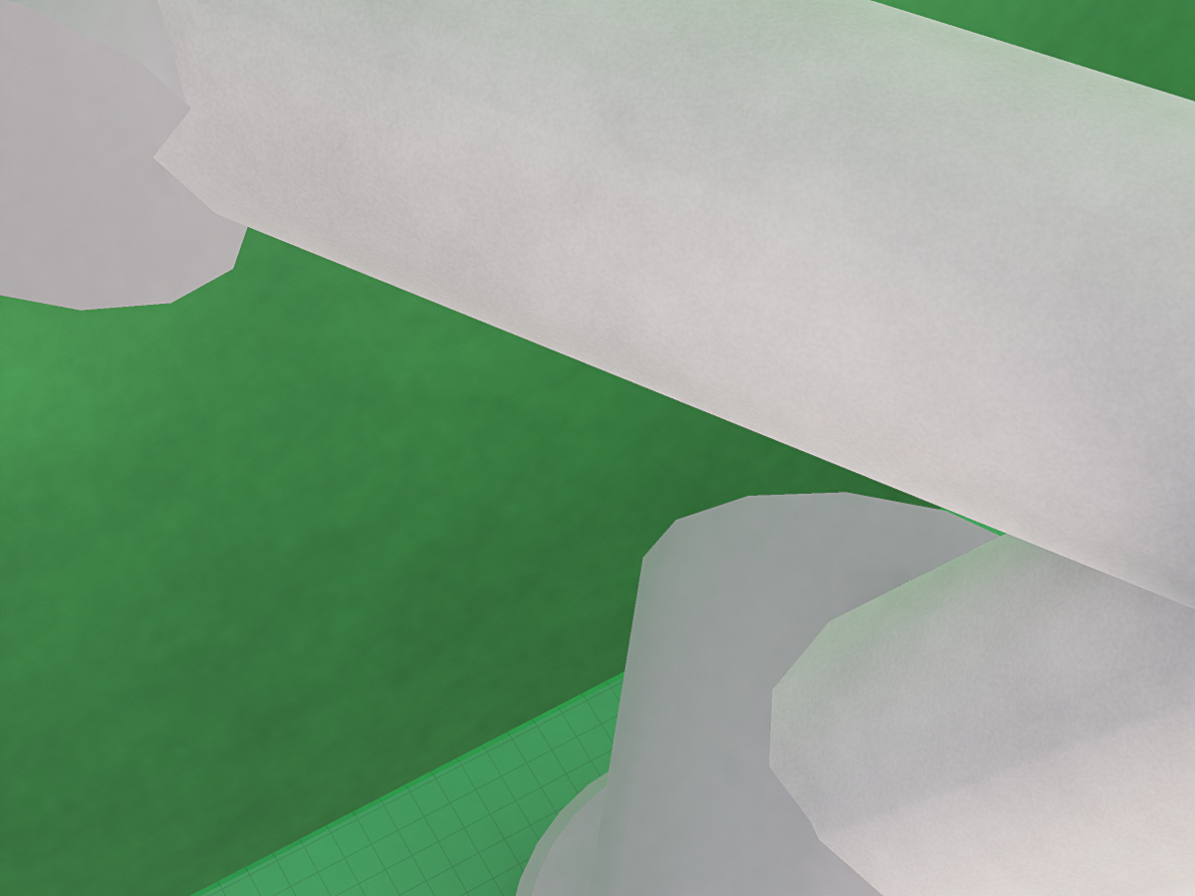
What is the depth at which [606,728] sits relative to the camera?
59.9 centimetres

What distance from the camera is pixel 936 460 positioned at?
1.012 feet

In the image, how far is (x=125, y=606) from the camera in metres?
0.859

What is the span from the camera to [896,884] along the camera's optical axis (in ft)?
1.247

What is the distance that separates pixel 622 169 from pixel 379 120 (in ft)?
0.142

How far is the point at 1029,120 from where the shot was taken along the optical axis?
30.0 cm

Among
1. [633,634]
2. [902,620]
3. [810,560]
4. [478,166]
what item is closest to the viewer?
[478,166]

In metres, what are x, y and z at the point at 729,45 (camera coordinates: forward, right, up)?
(0.315, 0.020, 0.060)

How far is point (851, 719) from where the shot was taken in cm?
37.9

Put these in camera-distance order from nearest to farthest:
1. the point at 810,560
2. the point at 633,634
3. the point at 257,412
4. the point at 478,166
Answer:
the point at 478,166 → the point at 810,560 → the point at 633,634 → the point at 257,412

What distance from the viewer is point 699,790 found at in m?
0.402

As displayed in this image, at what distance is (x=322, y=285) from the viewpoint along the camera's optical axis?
0.737m

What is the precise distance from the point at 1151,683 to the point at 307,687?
75.4 centimetres

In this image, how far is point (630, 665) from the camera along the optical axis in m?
0.446

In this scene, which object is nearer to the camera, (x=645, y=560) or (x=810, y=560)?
(x=810, y=560)

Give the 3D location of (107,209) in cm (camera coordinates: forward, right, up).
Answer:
(38.0, -8.8, 4.3)

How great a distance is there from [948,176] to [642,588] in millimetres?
176

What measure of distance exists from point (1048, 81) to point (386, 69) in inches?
4.00

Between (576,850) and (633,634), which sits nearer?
(633,634)

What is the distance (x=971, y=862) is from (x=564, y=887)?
19.5 centimetres

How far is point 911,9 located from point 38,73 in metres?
0.512

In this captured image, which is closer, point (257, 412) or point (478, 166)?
point (478, 166)

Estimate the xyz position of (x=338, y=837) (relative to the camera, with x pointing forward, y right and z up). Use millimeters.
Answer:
(576, -71, -107)
